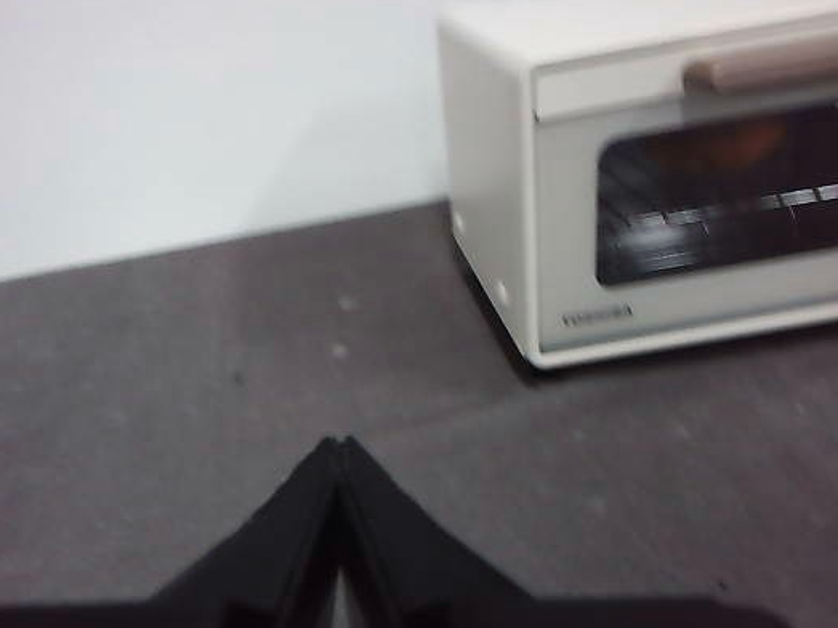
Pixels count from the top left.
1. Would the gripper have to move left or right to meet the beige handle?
right
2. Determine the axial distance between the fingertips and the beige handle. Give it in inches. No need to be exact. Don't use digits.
ten inches
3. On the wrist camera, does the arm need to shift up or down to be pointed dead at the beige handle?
up
